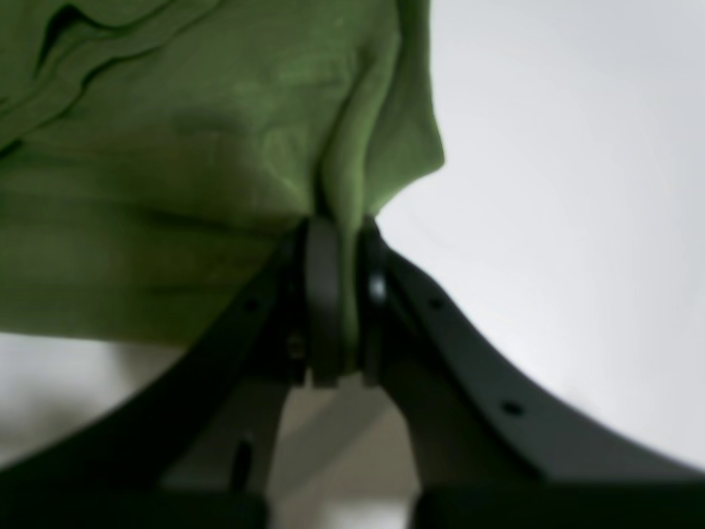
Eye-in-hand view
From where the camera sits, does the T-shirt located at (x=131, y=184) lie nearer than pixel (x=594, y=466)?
no
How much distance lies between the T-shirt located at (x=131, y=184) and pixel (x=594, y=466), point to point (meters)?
0.132
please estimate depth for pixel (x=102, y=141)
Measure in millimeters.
119
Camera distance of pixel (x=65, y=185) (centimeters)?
12.2
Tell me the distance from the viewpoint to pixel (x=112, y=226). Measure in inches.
4.9
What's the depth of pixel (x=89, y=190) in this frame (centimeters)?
12.3
